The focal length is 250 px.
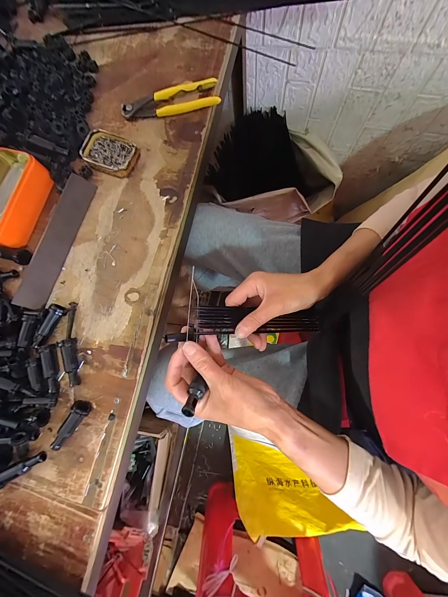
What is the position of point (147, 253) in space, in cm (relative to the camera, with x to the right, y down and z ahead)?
(-11.9, -7.0, 38.2)

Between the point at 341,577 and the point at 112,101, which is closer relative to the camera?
the point at 112,101

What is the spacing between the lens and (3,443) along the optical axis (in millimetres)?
330

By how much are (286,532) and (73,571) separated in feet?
2.26

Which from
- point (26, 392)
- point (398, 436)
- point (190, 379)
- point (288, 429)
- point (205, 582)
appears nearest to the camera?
point (398, 436)

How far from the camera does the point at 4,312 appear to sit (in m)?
0.36

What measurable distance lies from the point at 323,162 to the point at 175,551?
55.62 inches

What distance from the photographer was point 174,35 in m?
0.44

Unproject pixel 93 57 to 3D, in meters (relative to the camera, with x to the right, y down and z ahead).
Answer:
(-0.239, -0.442, 0.455)

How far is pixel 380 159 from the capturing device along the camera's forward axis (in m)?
0.76

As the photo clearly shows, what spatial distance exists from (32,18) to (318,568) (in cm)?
145.7

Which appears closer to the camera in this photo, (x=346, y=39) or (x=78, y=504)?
(x=78, y=504)

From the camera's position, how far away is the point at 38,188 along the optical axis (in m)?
0.40

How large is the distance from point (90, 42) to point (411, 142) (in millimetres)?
799

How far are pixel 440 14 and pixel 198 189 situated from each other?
22.16 inches

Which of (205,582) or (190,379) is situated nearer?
(190,379)

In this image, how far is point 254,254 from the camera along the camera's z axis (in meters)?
0.46

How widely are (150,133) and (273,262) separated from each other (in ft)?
1.00

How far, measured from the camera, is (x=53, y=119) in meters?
0.41

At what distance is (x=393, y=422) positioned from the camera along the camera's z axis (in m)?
0.22

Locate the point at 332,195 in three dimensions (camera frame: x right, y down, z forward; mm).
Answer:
(310, -295, 710)

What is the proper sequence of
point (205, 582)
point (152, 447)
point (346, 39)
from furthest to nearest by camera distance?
point (152, 447)
point (205, 582)
point (346, 39)

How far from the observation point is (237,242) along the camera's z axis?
17.68 inches
